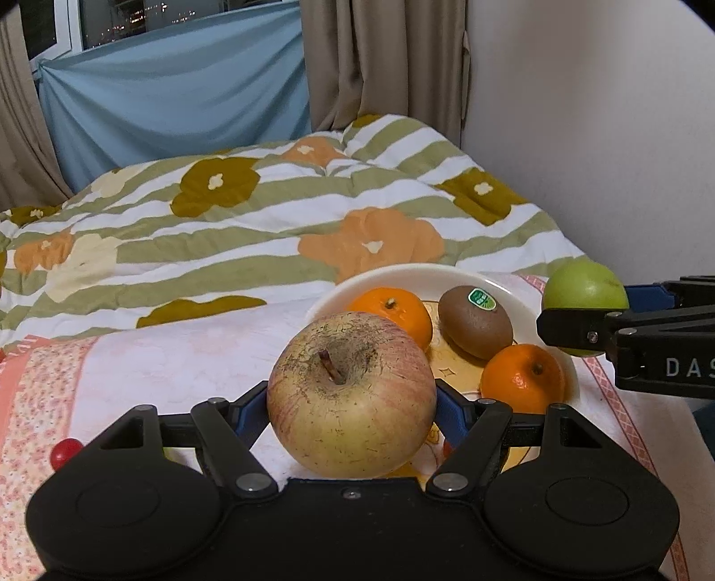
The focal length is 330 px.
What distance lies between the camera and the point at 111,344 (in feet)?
0.851

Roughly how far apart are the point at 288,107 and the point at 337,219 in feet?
2.782

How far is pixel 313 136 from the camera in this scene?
1.034 metres

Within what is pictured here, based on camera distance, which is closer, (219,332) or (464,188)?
(219,332)

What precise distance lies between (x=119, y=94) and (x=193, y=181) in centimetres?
73.4

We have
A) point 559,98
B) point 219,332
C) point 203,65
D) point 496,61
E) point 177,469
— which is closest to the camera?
point 177,469

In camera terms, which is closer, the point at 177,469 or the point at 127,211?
the point at 177,469

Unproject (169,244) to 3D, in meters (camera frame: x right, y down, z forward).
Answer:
(-0.405, -0.146, 0.648)

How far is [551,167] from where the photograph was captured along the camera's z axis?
0.844m

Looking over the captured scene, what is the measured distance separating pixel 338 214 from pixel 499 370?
0.584 m

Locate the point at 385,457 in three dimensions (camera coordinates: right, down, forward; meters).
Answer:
(0.012, 0.051, 0.108)

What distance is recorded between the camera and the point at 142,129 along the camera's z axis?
1.031 m

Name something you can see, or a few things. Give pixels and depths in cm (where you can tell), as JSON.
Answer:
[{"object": "red apple", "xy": [352, 393], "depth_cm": 11.1}, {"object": "kiwi", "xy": [475, 321], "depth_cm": 22.3}, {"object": "striped flowered quilt", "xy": [268, 215], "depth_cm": 70.2}, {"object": "green apple", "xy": [583, 286], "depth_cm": 13.4}, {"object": "pale floral cloth", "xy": [188, 358], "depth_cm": 25.0}, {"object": "white plate", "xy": [514, 291]}]

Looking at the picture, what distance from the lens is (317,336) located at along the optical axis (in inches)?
5.14

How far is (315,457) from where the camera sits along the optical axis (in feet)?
0.360

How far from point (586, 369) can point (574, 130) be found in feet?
2.809

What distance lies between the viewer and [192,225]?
699mm

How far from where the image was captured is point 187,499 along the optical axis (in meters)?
0.051
